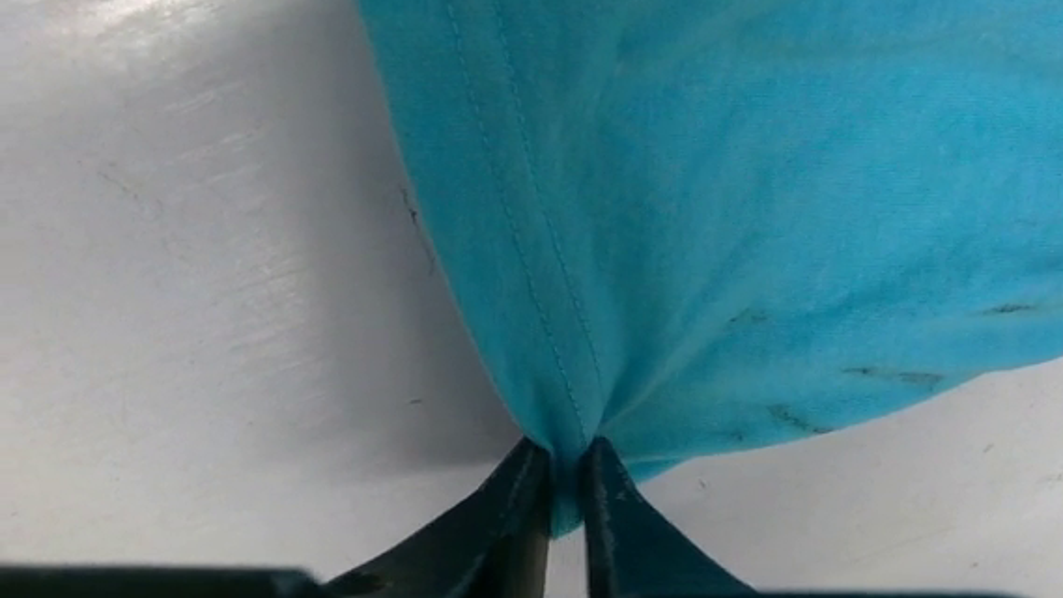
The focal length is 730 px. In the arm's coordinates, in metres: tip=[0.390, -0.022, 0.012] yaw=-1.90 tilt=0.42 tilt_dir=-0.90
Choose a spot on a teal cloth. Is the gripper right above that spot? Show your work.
Teal cloth: at (766, 176)
Spot straight below the gripper: (566, 450)
Gap right in the picture ≈ 0.035 m
Gap up in the picture ≈ 0.055 m
Picture right, in the arm's axes = (cos(yaw), sin(yaw)) = (cos(-1.90), sin(-1.90)) = (-0.323, -0.946)
Picture up, in the arm's axes = (-sin(yaw), cos(yaw)) = (0.946, -0.323)
Move = gap right × picture right + gap up × picture up = 0.035 × (-0.323, -0.946) + 0.055 × (0.946, -0.323) = (0.041, -0.051) m
Goal = tip + move = (0.390, -0.022) + (0.041, -0.051) = (0.431, -0.073) m
Distance to move = √(0.041² + (-0.051)²) = 0.065 m
Lined up (within 0.02 m)? 0.065 ≥ 0.02, so no
